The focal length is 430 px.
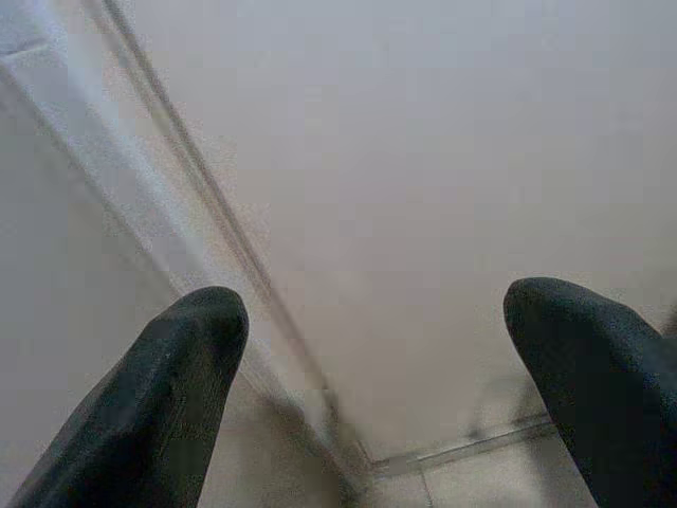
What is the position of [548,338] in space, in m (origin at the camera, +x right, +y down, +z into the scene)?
(0.041, 0.017, 0.086)

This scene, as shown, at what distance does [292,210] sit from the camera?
0.412m

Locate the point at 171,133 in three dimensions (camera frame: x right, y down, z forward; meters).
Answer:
(-0.132, -0.092, 0.333)

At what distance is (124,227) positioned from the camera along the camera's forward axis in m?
0.322

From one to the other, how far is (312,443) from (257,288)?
253 millimetres

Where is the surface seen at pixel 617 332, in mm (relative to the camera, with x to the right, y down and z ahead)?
(44, 13, 68)

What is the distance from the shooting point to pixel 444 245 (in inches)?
17.99

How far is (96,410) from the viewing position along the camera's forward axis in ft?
0.199

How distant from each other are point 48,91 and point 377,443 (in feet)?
2.384

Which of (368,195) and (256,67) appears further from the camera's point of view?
(368,195)

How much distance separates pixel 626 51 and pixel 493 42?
0.363 ft

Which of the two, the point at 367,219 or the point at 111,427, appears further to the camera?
the point at 367,219

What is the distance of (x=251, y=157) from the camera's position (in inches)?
14.60

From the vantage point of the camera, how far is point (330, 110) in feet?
1.149

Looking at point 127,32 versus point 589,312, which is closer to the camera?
point 589,312

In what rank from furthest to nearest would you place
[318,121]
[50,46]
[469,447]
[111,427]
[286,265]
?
[469,447], [286,265], [318,121], [50,46], [111,427]

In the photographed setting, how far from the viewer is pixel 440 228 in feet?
1.448

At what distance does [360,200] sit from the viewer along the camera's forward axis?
0.411 m

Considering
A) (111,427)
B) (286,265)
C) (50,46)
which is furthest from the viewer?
(286,265)

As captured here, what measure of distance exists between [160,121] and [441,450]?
67.6 centimetres

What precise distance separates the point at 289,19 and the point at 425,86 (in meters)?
0.116

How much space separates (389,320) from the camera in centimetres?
53.3

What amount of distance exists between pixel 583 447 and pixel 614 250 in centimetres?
49.0
